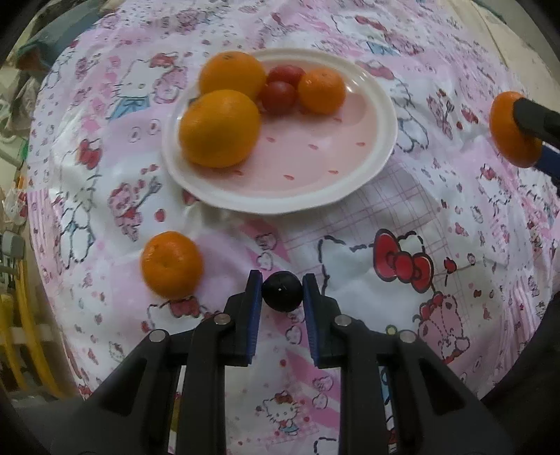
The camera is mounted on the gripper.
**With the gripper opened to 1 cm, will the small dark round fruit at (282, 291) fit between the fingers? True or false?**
False.

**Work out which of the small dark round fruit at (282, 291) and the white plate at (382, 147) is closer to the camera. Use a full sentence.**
The small dark round fruit at (282, 291) and the white plate at (382, 147) differ in depth, and the closer of them is the small dark round fruit.

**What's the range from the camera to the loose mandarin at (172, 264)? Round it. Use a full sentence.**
The range from the camera to the loose mandarin at (172, 264) is 11 cm.

